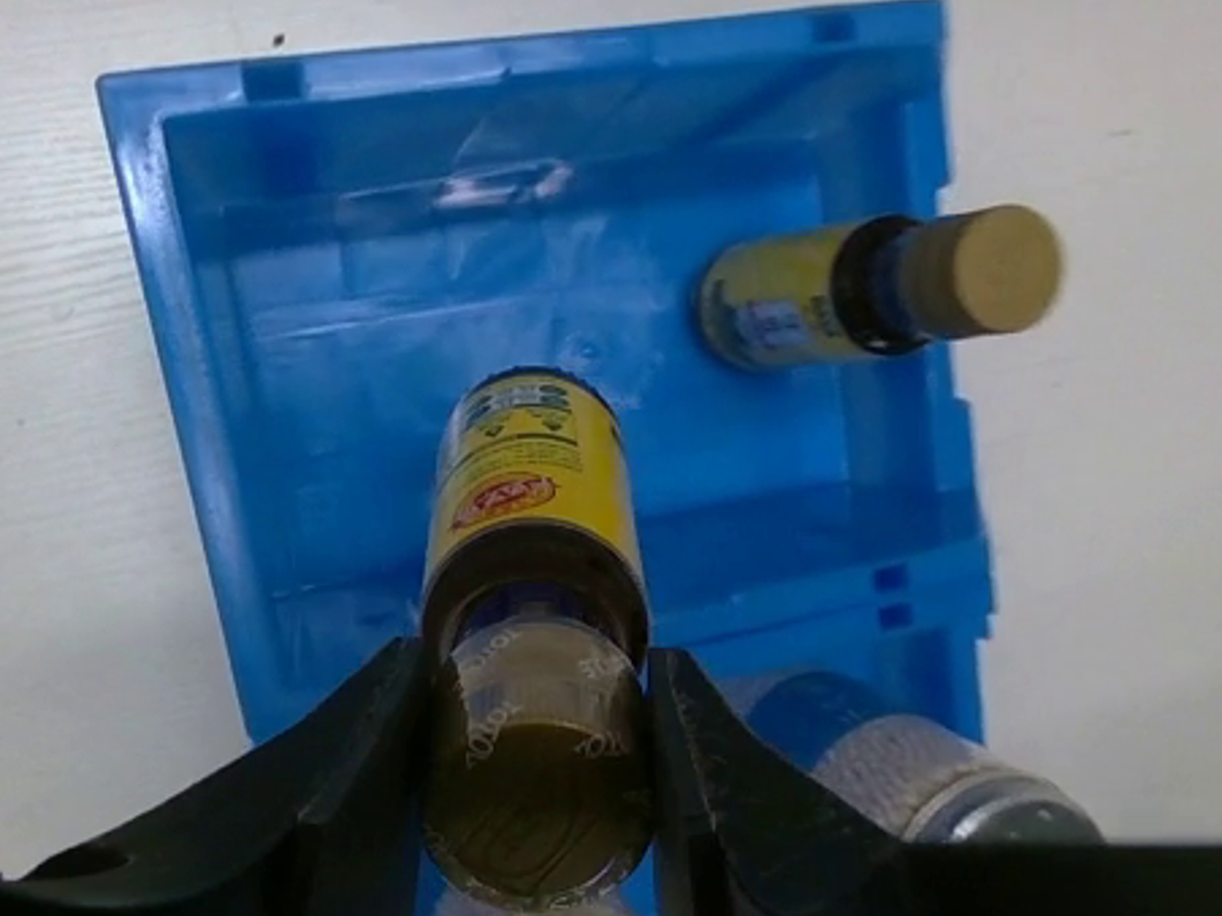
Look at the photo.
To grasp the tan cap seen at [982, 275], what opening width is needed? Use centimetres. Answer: roughly 3.6 cm
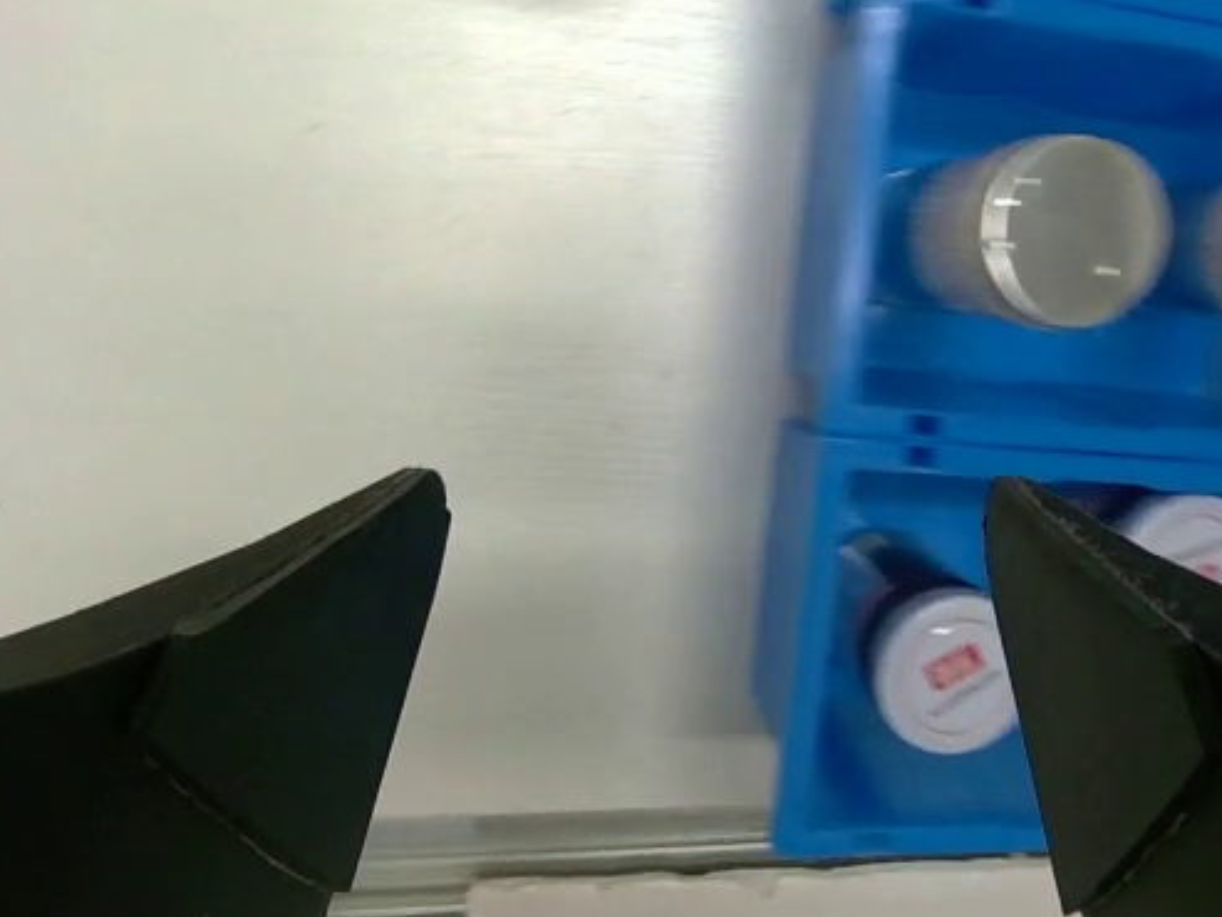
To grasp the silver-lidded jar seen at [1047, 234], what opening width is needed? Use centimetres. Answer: roughly 5.4 cm
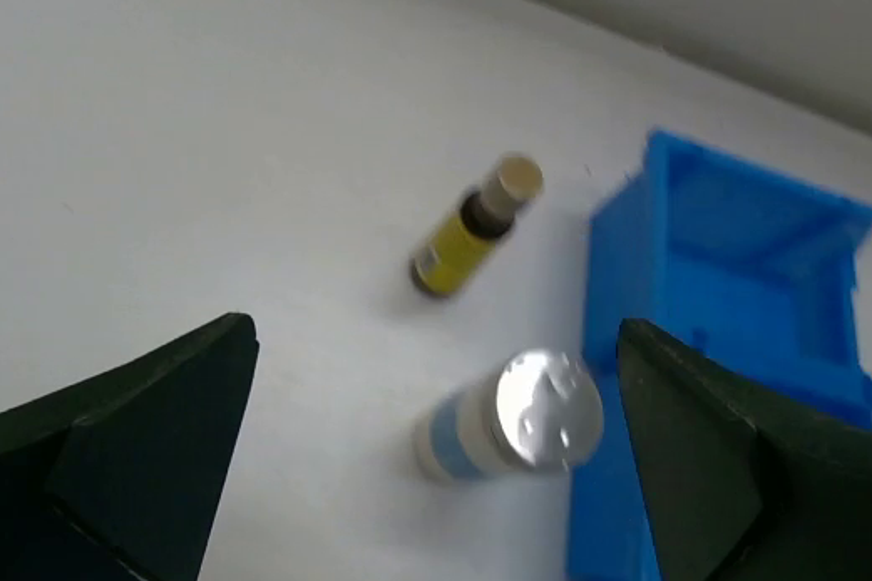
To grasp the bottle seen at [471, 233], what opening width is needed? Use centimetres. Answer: roughly 3.2 cm
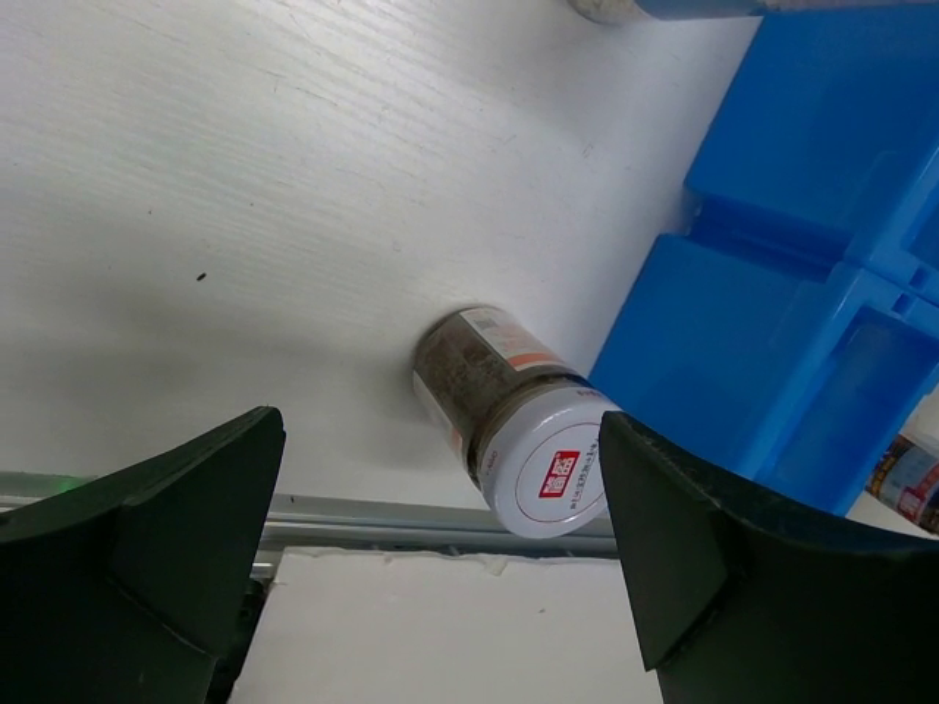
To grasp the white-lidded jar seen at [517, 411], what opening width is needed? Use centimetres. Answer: roughly 5.4 cm
